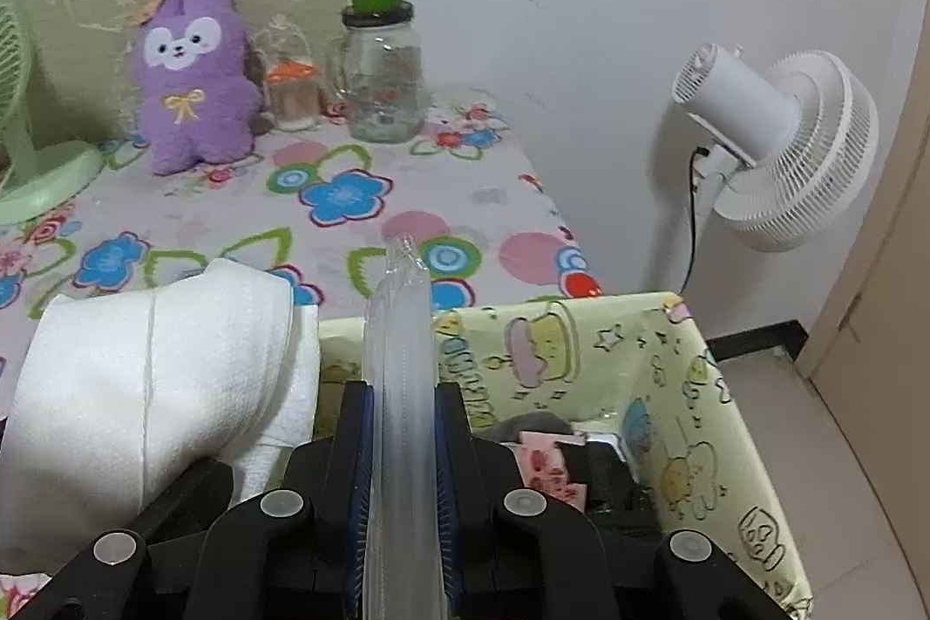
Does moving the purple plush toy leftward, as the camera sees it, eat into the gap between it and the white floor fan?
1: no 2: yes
1
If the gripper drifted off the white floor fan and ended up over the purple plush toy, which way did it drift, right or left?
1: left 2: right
1
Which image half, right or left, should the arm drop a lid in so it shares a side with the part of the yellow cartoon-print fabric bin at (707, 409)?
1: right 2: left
1
